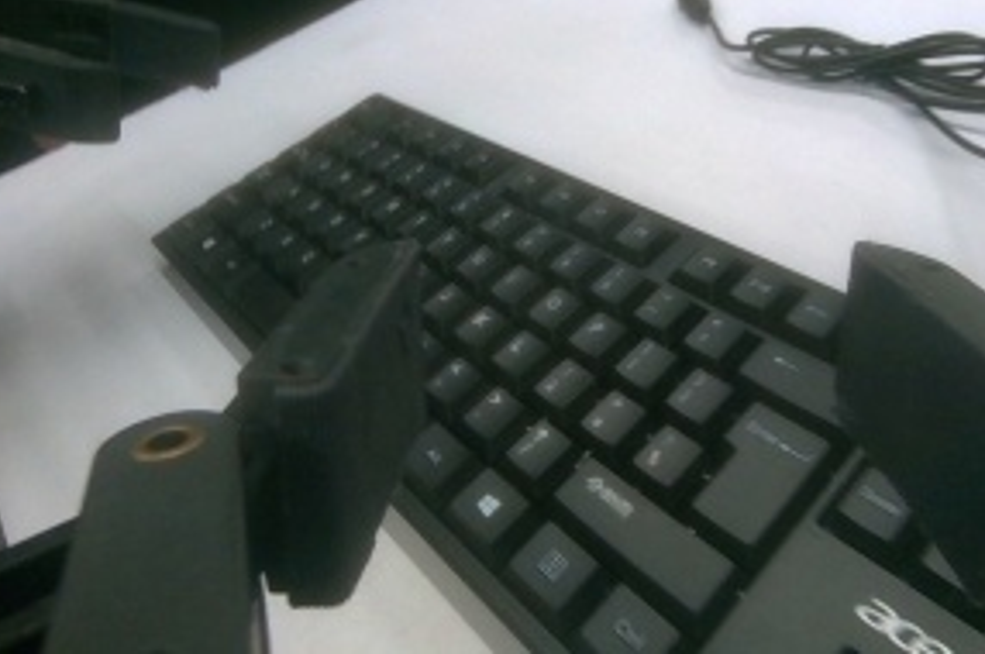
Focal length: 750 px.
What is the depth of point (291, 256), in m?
0.288
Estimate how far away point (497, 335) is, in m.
0.231
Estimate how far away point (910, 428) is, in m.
0.085
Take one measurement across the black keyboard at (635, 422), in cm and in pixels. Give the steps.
Real size ≈ 12.3 cm
Edges: (465, 581), (793, 276)
Apparent size = √((793 - 465)² + (581 - 276)²) = 448 px
